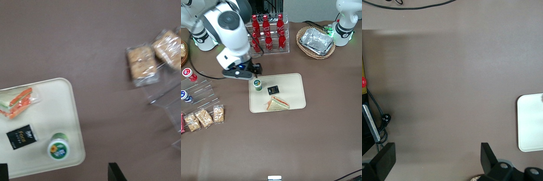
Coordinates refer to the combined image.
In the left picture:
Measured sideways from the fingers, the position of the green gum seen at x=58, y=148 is 2.1 centimeters to the left.
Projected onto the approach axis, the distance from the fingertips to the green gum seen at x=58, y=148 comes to 26.3 centimeters.
